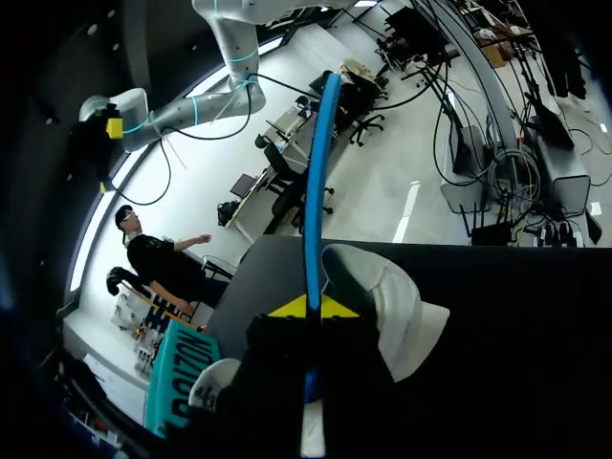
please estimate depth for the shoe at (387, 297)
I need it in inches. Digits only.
4.6

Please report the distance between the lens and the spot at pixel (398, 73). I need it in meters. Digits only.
3.636

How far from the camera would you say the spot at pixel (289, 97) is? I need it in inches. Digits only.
134.9

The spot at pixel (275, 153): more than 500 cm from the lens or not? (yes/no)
No

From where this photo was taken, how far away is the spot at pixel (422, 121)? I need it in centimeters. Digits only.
179.7

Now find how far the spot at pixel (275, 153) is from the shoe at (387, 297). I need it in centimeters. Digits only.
212.7

